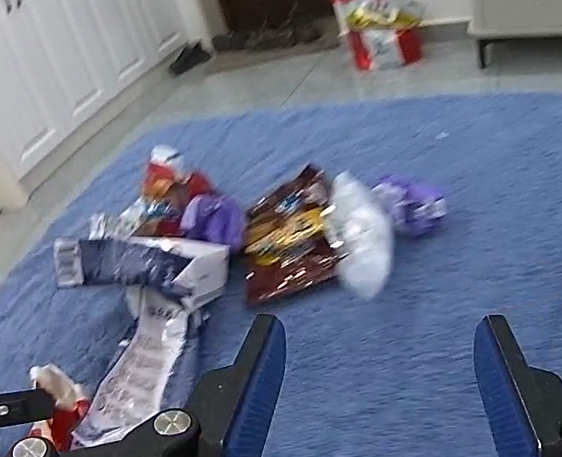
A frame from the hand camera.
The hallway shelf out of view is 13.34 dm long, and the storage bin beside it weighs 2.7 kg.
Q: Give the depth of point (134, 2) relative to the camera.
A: The picture puts point (134, 2) at a depth of 2.47 metres.
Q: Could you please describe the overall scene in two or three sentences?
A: Several crumpled wrappers and pieces of packaging are scattered over a soft floor covering in a room. Two gripper fingers reach in from the bottom of the view. White cabinets, a tiled floor and a few items by a doorway are visible in the background.
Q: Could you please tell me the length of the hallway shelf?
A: The hallway shelf is 13.34 dm long.
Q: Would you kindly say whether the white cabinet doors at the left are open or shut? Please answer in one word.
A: Shut
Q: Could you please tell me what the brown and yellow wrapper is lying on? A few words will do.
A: On the blue rug.
